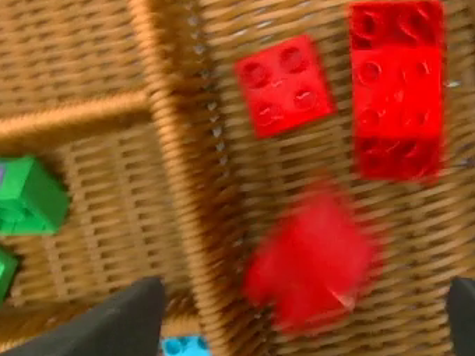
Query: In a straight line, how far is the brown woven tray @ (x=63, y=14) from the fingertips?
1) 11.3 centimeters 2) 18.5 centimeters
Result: 2) 18.5 centimeters
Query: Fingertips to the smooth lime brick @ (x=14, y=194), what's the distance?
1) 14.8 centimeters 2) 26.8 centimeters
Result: 1) 14.8 centimeters
